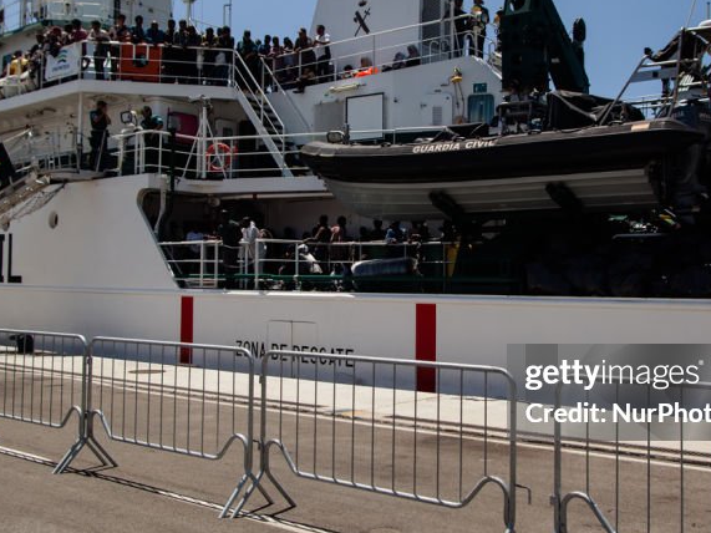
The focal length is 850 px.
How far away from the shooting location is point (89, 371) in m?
7.16

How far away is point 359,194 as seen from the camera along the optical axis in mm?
11769

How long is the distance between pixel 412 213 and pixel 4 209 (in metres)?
8.85

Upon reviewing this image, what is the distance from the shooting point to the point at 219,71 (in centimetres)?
1693

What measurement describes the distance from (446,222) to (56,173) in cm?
781

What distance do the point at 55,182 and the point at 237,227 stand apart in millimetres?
4547

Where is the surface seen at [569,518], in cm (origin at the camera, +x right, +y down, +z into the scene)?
(138, 162, 544)

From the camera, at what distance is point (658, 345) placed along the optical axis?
30.0ft

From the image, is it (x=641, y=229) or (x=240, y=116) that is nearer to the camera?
(x=641, y=229)

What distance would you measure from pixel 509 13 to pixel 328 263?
483 cm

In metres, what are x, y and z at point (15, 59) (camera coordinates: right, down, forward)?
(-8.05, -4.93, 20.29)

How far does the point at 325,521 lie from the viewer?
5336mm

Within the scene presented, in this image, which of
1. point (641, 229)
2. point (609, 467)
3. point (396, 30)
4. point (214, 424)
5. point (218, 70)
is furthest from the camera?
point (218, 70)

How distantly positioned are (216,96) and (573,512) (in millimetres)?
12574

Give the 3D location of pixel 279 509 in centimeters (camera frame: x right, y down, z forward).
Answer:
(-49, 159, 558)

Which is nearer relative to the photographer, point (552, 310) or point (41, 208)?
point (552, 310)

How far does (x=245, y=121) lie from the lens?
57.6ft

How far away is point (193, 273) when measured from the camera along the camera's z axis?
14.8 m

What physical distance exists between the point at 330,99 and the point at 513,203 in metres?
5.84

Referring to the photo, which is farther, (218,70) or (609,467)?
(218,70)

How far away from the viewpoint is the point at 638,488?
6012 mm

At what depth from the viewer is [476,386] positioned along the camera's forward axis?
431 inches

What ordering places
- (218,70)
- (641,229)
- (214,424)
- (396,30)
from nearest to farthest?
(214,424) → (641,229) → (396,30) → (218,70)
